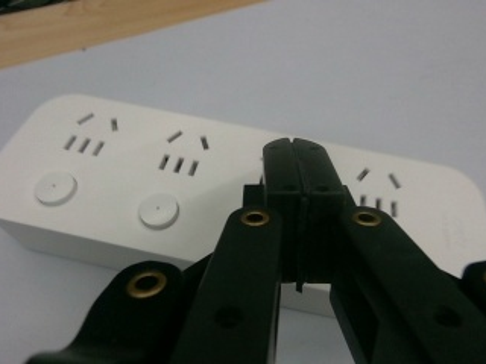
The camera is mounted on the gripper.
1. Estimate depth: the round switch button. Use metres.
0.124 m
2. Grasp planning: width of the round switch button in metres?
0.015 m
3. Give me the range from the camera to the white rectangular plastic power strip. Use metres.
0.136 m
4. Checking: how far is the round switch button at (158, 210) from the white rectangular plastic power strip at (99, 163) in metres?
0.036 m
